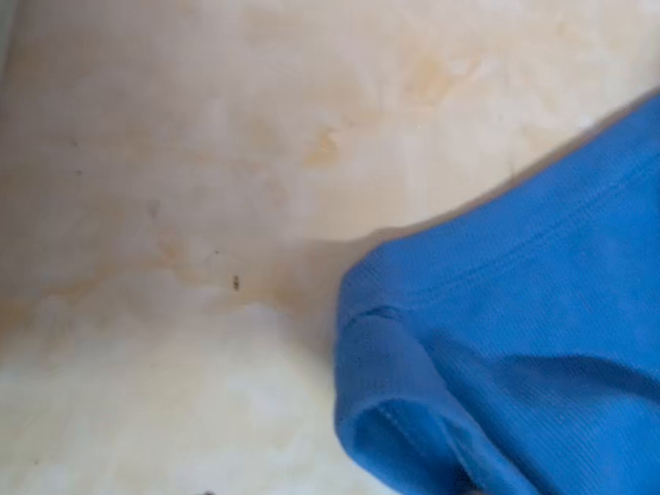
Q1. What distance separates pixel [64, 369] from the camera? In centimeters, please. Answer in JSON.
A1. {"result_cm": 16}

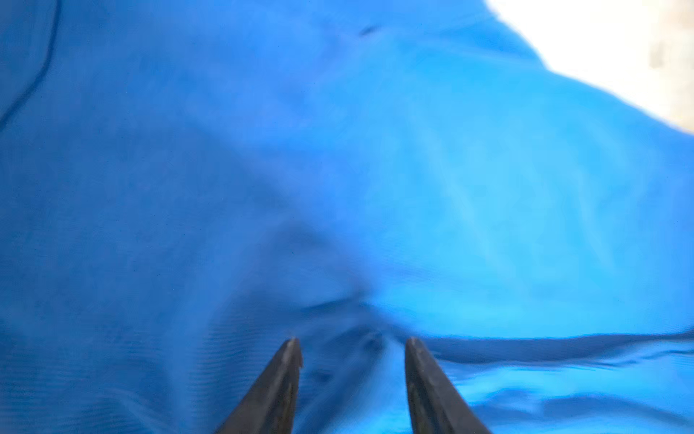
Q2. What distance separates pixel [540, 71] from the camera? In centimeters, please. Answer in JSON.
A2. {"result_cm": 15}

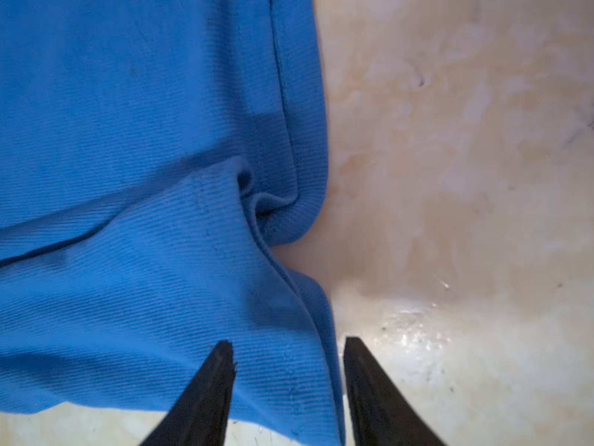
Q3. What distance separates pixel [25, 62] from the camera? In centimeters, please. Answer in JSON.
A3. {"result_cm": 12}

